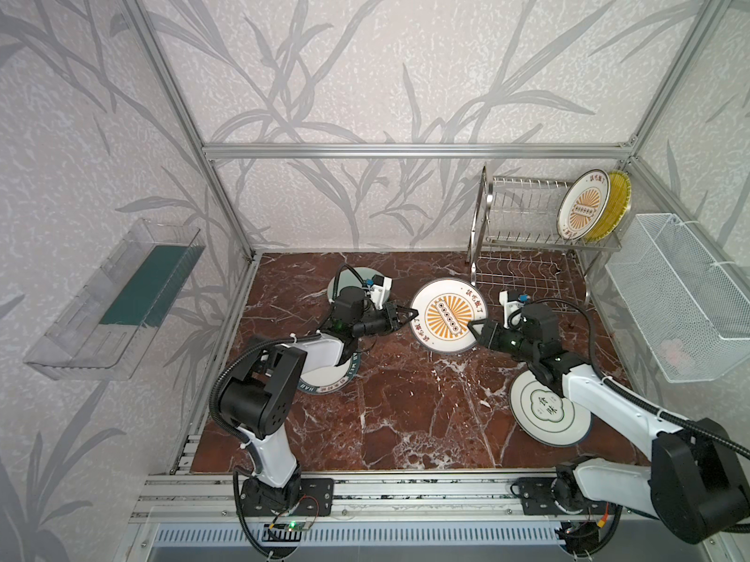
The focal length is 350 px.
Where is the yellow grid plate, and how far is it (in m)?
(620, 189), 0.807 m
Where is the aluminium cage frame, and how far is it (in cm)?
(209, 151), 96.1 cm
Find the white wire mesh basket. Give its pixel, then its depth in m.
(709, 334), 0.612 m
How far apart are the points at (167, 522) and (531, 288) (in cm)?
107.8
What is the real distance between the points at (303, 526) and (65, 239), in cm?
70.3
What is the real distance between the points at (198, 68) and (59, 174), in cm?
41.4
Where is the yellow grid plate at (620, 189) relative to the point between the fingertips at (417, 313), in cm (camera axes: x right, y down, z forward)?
47.1, -29.6, -8.2
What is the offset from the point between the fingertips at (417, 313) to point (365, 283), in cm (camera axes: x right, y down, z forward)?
-13.2, -7.6, -2.2
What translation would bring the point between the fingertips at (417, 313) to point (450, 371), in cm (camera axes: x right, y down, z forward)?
9.5, 16.7, 6.0
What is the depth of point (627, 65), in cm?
82.9
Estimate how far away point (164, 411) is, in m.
0.847
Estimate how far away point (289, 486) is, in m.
0.659
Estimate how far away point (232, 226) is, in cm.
113.9
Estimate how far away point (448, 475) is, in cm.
79.4
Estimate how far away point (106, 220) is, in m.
0.679
